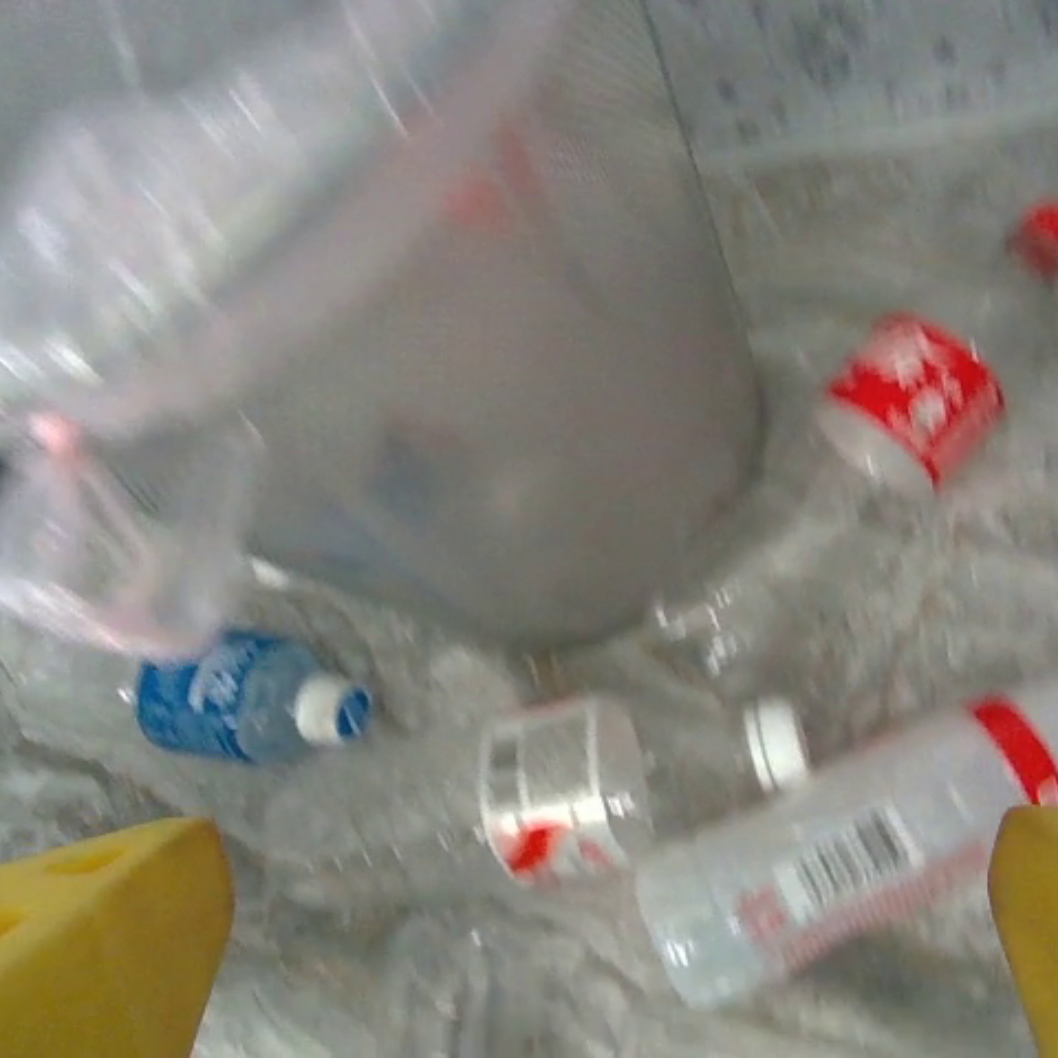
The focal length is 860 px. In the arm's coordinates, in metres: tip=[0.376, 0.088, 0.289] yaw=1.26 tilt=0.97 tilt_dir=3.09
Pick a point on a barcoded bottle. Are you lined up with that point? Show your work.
Barcoded bottle: at (887, 849)
Where the gripper would land if it went straight down: (860, 931)
Error right in the image: about 0.013 m
Error up in the image: about 0.023 m
Image right, in the arm's axes = (cos(yaw), sin(yaw)) = (cos(1.26), sin(1.26)) = (0.306, 0.952)
Image up, in the arm's axes = (-sin(yaw), cos(yaw)) = (-0.952, 0.306)
Move = error right * image right + error up * image up = 0.013 * (0.306, 0.952) + 0.023 * (-0.952, 0.306) = (-0.018, 0.019) m
New position = tip + move = (0.376, 0.088) + (-0.018, 0.019) = (0.358, 0.107) m
Distance to move = sqrt((-0.018)^2 + 0.019^2) = 0.026 m
Lined up (within 0.02 m)? 0.026 >= 0.02, so no
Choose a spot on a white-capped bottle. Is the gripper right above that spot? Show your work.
White-capped bottle: at (576, 794)
Where the gripper would land if it went straight down: (860, 931)
Error right in the image: about -0.092 m
Error up in the image: about 0.048 m
Image right, in the arm's axes = (cos(yaw), sin(yaw)) = (cos(1.26), sin(1.26)) = (0.306, 0.952)
Image up, in the arm's axes = (-sin(yaw), cos(yaw)) = (-0.952, 0.306)
Move = error right * image right + error up * image up = -0.092 * (0.306, 0.952) + 0.048 * (-0.952, 0.306) = (-0.074, -0.073) m
New position = tip + move = (0.376, 0.088) + (-0.074, -0.073) = (0.302, 0.015) m
Distance to move = sqrt((-0.074)^2 + (-0.073)^2) = 0.104 m
Lined up (within 0.02 m)? 0.104 >= 0.02, so no
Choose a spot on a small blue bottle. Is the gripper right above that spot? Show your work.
Small blue bottle: at (236, 695)
Where the gripper would land if it went straight down: (860, 931)
Error right in the image: about -0.264 m
Error up in the image: about 0.109 m
Image right, in the arm's axes = (cos(yaw), sin(yaw)) = (cos(1.26), sin(1.26)) = (0.306, 0.952)
Image up, in the arm's axes = (-sin(yaw), cos(yaw)) = (-0.952, 0.306)
Move = error right * image right + error up * image up = -0.264 * (0.306, 0.952) + 0.109 * (-0.952, 0.306) = (-0.185, -0.218) m
New position = tip + move = (0.376, 0.088) + (-0.185, -0.218) = (0.191, -0.130) m
Distance to move = sqrt((-0.185)^2 + (-0.218)^2) = 0.286 m
Lined up (within 0.02 m)? 0.286 >= 0.02, so no
